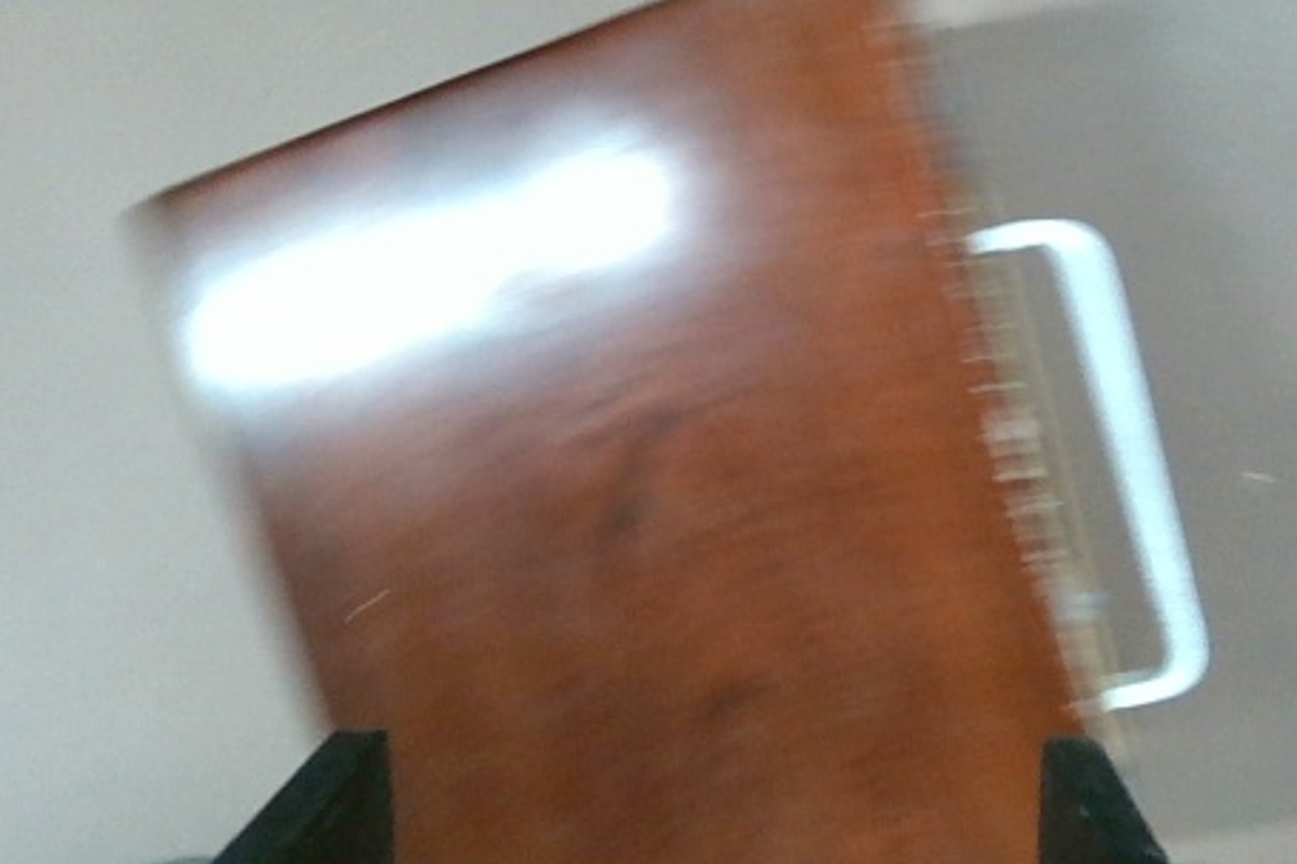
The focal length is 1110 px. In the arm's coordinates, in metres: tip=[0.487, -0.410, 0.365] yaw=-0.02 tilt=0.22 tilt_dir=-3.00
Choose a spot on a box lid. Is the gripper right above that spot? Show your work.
Box lid: pixel (634, 537)
Where the gripper would land: (870, 522)
Gap right in the image ≈ -0.073 m
Gap up in the image ≈ -0.007 m
Image right, in the arm's axes = (cos(yaw), sin(yaw)) = (cos(-0.02), sin(-0.02)) = (1.000, -0.020)
Image up, in the arm's axes = (-sin(yaw), cos(yaw)) = (0.020, 1.000)
Move = gap right * image right + gap up * image up = -0.073 * (1.000, -0.020) + (-0.007) * (0.020, 1.000) = (-0.073, -0.006) m
New position = tip + move = (0.487, -0.410) + (-0.073, -0.006) = (0.414, -0.416) m
Length of the move = sqrt((-0.073)^2 + (-0.006)^2) = 0.073 m
Lined up (within 0.02 m)? 0.073 >= 0.02, so no
